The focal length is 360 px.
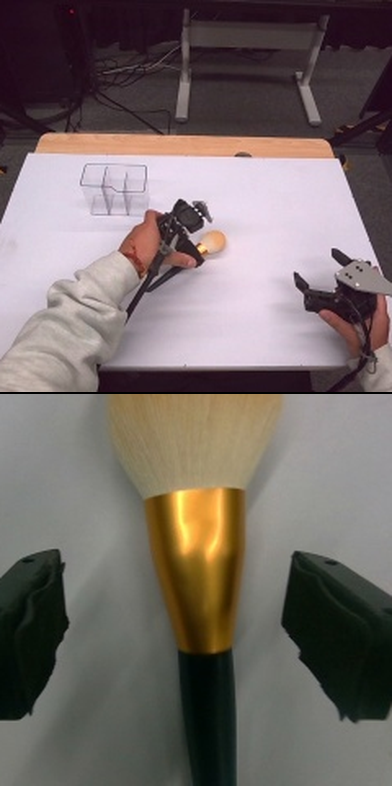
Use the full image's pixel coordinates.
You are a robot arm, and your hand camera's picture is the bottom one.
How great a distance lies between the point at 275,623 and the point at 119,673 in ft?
0.183

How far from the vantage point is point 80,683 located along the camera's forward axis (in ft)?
0.378

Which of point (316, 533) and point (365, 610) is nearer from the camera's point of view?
point (365, 610)

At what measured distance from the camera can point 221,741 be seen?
10.7 cm

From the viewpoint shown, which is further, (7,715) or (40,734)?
(40,734)

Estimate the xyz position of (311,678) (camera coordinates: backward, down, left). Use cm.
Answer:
(-12.9, 3.1, -4.0)

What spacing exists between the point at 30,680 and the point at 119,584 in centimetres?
4.8

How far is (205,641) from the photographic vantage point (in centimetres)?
10.4

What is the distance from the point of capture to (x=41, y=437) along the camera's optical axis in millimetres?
110

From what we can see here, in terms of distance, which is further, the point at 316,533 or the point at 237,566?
the point at 316,533

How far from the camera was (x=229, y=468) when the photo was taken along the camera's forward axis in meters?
0.099

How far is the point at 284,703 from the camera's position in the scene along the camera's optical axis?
0.419ft

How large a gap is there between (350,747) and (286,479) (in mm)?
97

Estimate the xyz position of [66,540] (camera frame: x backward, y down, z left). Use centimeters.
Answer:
(-11.3, -1.6, 4.3)

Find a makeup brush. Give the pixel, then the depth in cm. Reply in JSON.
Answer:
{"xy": [203, 639], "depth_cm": 10.4}

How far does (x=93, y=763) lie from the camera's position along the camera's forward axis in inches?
4.60

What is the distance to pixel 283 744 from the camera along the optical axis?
0.421ft

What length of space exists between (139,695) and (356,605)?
7.3cm
